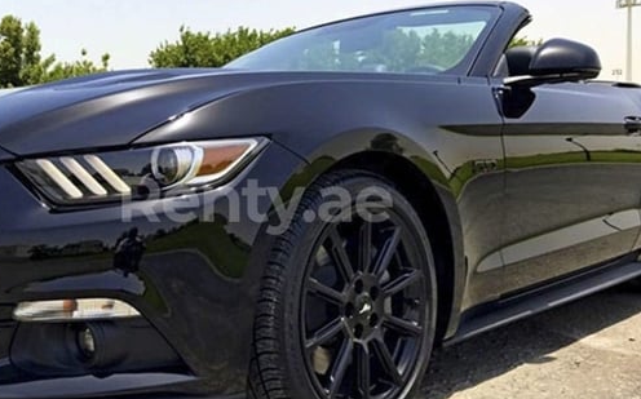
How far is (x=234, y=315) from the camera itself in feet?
6.59

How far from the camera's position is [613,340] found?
3.67 m

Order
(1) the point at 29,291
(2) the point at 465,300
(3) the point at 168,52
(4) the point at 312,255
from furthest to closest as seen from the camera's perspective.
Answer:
(3) the point at 168,52 → (2) the point at 465,300 → (4) the point at 312,255 → (1) the point at 29,291

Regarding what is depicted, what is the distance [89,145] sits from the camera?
191cm

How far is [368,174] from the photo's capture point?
243cm

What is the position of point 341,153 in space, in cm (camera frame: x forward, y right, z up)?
(228, 6, 14)

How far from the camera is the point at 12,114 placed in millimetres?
2029

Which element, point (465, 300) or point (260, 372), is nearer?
point (260, 372)

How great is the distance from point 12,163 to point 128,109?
0.33 meters

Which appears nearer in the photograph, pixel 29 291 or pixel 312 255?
pixel 29 291

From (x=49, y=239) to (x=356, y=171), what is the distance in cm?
97

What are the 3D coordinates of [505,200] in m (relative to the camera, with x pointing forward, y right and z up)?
(2.93, 0.68, 0.00)

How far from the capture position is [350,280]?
2.35m

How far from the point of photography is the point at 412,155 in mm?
2514

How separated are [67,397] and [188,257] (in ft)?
1.46

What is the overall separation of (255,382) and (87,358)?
469 mm

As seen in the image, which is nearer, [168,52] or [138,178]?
[138,178]

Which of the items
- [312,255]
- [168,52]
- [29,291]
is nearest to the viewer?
[29,291]

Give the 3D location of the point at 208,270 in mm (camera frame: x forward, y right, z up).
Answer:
(1955, -284, -181)

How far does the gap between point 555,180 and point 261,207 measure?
5.29 ft

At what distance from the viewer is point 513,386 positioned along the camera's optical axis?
2.97 m

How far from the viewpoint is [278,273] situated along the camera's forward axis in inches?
82.5

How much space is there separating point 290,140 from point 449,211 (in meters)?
0.73
